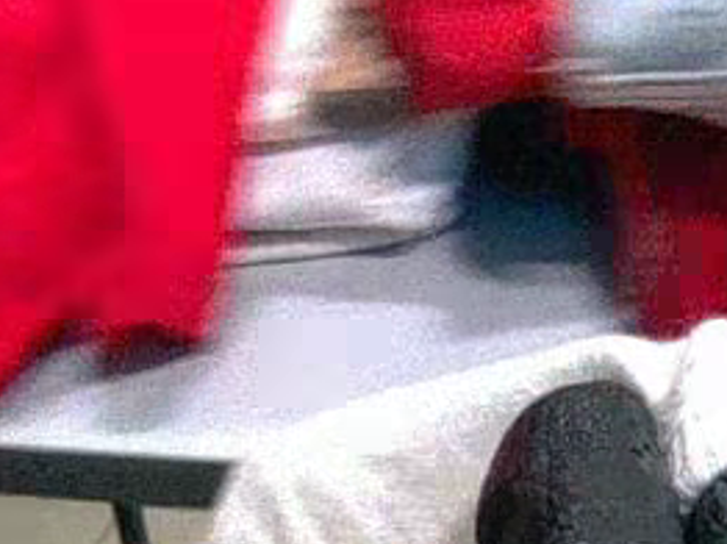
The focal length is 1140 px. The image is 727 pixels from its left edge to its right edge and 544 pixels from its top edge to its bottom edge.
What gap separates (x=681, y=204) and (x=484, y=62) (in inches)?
2.54

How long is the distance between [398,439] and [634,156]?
20.3 centimetres

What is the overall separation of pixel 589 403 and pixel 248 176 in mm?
252

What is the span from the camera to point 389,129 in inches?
13.24

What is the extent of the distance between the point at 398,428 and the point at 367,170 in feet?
0.73

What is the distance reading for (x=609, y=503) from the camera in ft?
0.23

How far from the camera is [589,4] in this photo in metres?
0.26

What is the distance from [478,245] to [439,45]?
0.05 m

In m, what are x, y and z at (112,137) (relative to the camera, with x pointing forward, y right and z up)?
(0.317, -0.064, 0.035)

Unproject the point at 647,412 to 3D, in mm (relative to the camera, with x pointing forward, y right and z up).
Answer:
(86, 22, -11)

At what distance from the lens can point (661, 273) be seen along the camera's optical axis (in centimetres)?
27.5

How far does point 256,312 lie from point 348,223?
0.04 metres

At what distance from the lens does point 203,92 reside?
0.33 m

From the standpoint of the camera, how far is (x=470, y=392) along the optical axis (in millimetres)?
105

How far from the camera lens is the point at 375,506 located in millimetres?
109

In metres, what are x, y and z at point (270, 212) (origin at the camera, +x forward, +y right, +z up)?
(0.322, -0.024, 0.016)

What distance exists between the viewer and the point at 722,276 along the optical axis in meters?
0.27

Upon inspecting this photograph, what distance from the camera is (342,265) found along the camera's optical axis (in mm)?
313
